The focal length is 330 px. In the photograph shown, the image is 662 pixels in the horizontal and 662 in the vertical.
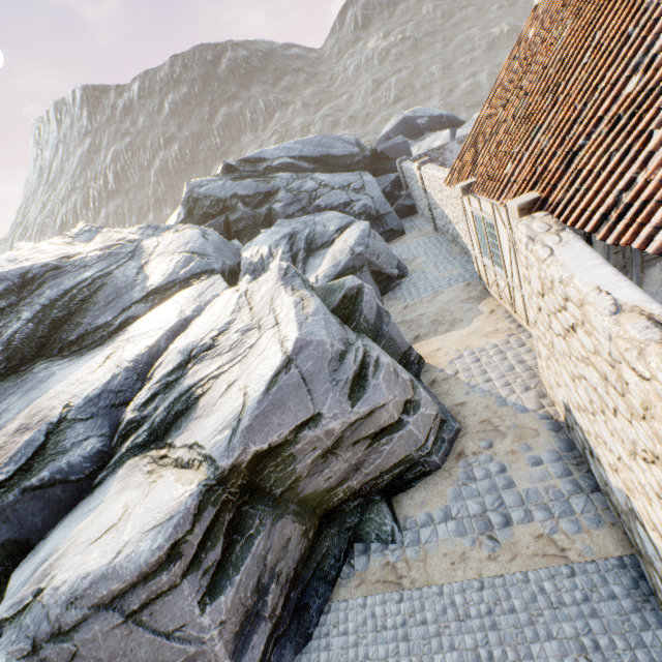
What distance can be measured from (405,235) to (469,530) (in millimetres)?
15405

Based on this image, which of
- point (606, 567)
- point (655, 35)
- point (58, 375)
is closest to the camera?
point (606, 567)

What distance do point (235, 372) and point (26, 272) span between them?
37.1ft

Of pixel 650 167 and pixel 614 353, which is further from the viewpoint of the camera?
pixel 650 167

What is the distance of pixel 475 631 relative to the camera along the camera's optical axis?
144 inches

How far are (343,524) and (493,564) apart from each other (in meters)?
2.08

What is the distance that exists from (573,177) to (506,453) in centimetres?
408

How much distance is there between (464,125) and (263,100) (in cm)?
7204

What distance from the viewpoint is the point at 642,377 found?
2.30 meters

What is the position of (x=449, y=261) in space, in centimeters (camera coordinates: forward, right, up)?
(1240, 444, 262)

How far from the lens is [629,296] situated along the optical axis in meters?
2.75

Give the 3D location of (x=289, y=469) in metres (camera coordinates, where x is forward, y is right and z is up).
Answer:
(4.37, -0.55, -1.82)

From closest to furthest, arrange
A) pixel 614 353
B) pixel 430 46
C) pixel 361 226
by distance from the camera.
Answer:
1. pixel 614 353
2. pixel 361 226
3. pixel 430 46

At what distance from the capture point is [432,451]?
5457mm

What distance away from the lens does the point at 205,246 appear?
1266cm

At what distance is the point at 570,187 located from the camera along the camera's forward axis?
14.6 ft

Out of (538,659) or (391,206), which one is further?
(391,206)

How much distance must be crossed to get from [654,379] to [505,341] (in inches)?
217

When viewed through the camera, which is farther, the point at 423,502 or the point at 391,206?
the point at 391,206

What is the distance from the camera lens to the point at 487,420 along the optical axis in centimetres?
586

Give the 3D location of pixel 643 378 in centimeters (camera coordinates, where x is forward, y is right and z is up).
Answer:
(229, 217, -33)

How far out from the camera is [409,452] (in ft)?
16.8

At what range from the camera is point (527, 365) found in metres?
6.54
